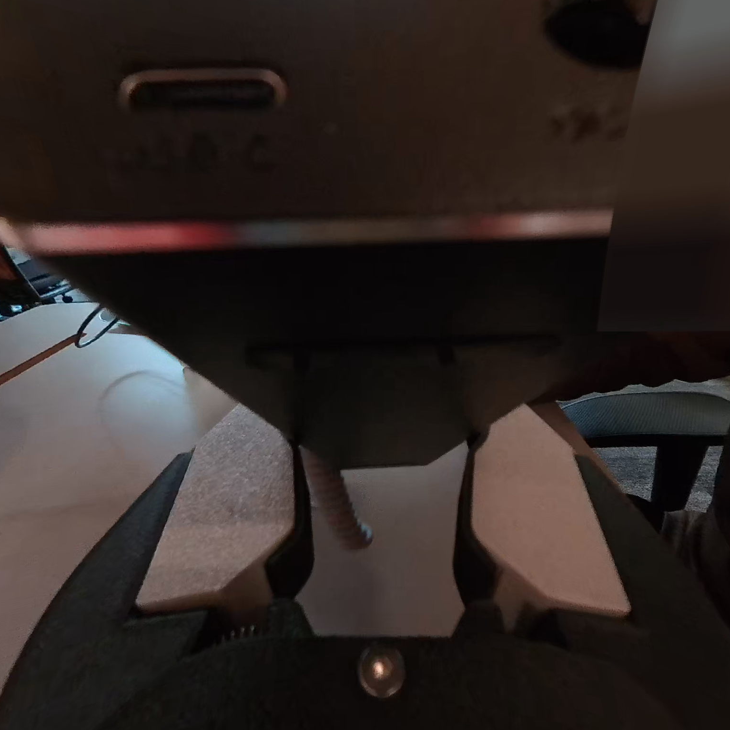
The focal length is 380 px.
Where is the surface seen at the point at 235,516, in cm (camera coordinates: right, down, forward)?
(-2.5, 3.0, 7.4)

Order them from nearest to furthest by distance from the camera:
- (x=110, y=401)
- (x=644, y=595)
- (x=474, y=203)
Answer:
1. (x=474, y=203)
2. (x=644, y=595)
3. (x=110, y=401)

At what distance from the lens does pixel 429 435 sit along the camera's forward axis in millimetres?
91

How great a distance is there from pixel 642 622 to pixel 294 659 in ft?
0.171

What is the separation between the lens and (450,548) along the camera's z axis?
0.216 meters

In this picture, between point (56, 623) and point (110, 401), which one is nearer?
point (56, 623)

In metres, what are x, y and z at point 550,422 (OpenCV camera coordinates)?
(0.164, 0.052, 0.323)

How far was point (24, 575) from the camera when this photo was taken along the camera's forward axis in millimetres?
220

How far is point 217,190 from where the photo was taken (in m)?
0.035

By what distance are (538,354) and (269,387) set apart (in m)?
0.041

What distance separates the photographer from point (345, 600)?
0.192 metres

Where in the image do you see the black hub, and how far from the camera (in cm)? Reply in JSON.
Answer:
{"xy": [299, 142], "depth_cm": 3.6}

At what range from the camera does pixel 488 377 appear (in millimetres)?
60

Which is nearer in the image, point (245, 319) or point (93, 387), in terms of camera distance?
point (245, 319)

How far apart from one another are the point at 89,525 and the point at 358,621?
0.190 meters

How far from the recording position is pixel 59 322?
630mm

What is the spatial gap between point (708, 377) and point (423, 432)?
0.389m

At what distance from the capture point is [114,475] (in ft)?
0.965
